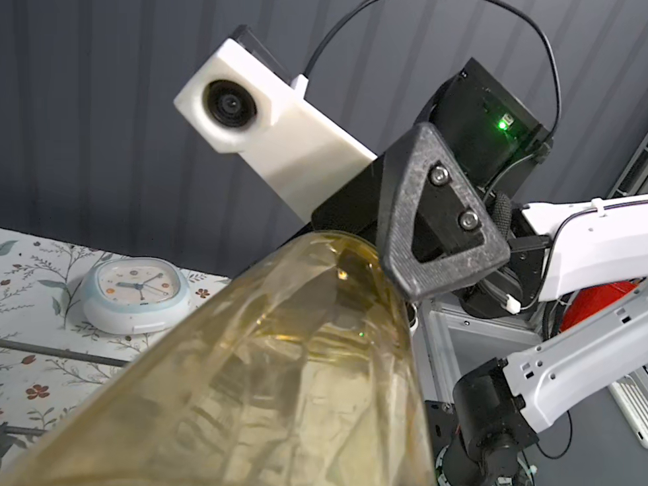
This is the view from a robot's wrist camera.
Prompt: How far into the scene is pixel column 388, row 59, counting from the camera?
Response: 0.554 m

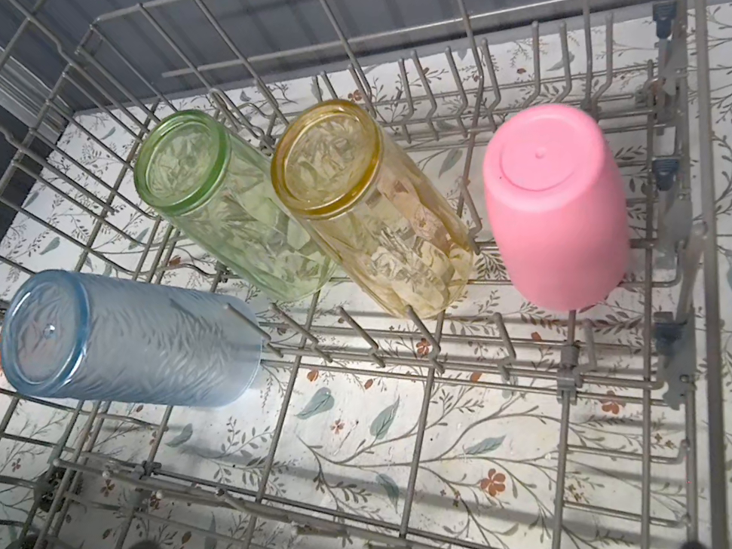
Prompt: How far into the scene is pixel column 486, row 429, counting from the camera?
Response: 0.339 m

